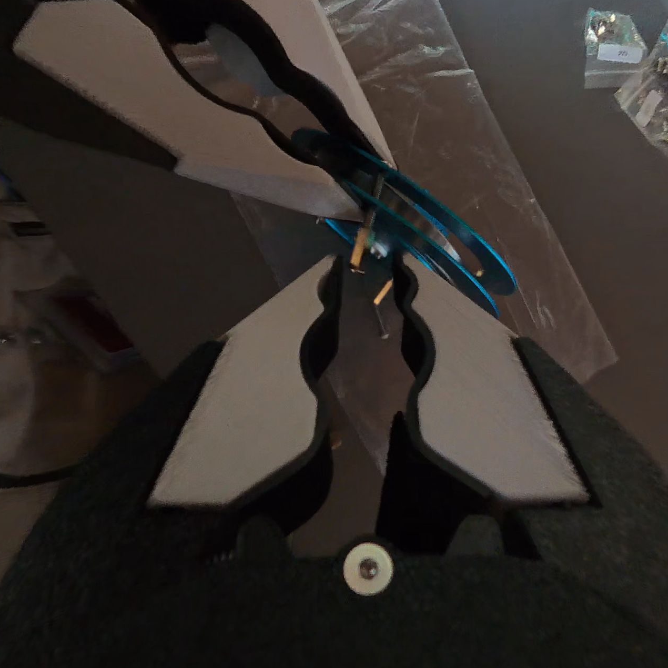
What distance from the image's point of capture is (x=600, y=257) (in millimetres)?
265

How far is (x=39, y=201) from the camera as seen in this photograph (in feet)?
0.77

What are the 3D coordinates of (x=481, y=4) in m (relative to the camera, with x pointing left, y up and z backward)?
(-0.100, 0.223, -0.258)

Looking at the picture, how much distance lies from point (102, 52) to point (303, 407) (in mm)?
100

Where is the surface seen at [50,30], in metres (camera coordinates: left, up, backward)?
(0.066, 0.072, -0.100)

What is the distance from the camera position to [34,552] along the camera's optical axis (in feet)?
0.21

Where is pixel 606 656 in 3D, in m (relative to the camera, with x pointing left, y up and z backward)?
(-0.029, -0.033, -0.045)

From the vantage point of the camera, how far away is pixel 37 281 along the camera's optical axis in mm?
252

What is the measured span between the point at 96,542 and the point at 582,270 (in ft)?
0.95

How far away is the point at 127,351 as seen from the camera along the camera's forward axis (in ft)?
0.94

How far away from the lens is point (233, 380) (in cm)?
8.7

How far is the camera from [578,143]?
264 millimetres

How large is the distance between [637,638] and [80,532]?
0.07 metres

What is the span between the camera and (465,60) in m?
0.26

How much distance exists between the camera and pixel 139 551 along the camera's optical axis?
0.205 ft
